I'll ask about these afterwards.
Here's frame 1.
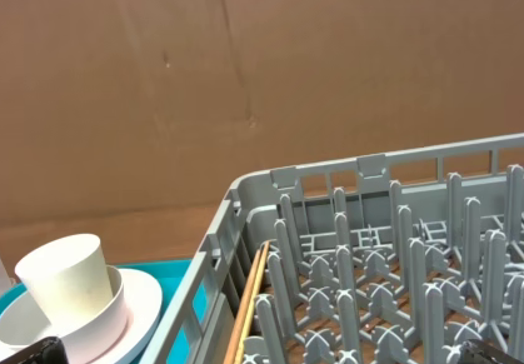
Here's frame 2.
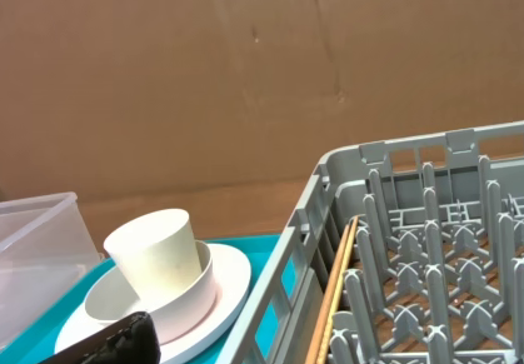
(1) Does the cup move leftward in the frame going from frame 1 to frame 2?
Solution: no
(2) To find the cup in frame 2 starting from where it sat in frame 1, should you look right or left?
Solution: right
